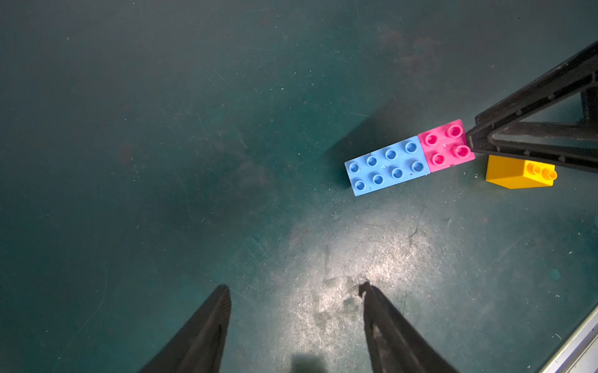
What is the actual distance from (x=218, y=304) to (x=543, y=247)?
342 mm

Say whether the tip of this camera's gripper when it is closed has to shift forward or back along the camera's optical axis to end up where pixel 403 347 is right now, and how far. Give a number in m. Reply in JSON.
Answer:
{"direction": "back", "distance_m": 0.033}

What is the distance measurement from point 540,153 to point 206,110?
0.878 ft

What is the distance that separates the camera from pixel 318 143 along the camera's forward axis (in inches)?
8.72

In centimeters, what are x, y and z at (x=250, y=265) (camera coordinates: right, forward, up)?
(-4.4, 20.2, -7.6)

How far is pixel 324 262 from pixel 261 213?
0.078 m

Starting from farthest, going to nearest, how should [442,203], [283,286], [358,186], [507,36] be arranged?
1. [507,36]
2. [442,203]
3. [283,286]
4. [358,186]

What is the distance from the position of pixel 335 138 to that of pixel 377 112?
5.6 cm

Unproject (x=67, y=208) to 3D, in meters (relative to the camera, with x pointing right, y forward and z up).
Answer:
(-0.213, 0.194, -0.023)

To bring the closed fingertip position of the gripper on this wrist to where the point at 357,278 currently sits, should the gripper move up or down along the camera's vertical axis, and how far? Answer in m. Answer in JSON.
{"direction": "down", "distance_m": 0.040}

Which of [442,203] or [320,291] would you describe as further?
[442,203]

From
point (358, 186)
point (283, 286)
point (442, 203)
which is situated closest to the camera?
point (358, 186)

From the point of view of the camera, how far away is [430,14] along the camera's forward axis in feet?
0.827

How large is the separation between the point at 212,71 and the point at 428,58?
0.246 m

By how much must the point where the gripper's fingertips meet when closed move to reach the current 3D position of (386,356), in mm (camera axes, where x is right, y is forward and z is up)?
(34, -17, -11)

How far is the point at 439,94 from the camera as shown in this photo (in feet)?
0.788

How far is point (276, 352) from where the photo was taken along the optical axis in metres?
0.196

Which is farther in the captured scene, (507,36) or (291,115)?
(507,36)

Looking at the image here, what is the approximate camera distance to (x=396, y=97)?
23.5 centimetres

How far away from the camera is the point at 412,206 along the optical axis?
224 millimetres

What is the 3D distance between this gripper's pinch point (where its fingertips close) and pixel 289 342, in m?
0.138

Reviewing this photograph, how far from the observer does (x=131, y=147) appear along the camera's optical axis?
0.674 ft

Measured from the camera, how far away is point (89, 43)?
0.214 m

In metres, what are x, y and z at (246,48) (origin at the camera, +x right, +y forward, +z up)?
(-0.054, 0.228, 0.137)

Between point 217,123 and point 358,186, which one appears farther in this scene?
point 217,123

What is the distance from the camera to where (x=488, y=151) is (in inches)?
5.92
